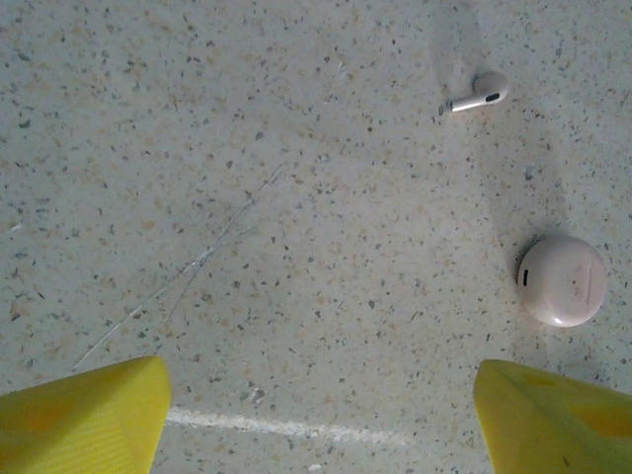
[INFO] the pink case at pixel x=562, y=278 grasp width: 4.8 cm
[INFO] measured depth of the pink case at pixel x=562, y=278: 19.7 cm
